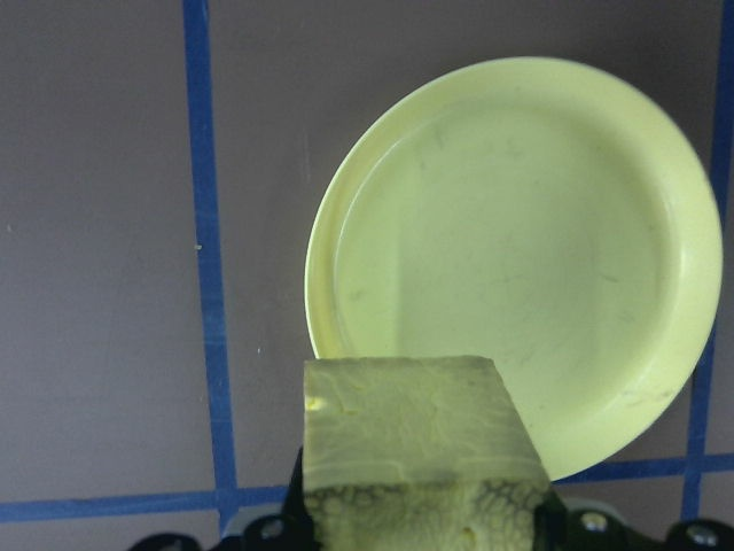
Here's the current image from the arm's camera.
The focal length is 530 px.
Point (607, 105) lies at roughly 227 millimeters from the camera.
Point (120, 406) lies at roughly 245 millimeters from the camera.
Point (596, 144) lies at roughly 237 millimeters from the camera.
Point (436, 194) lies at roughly 237 millimeters from the camera.
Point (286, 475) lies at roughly 135 millimeters from the camera.
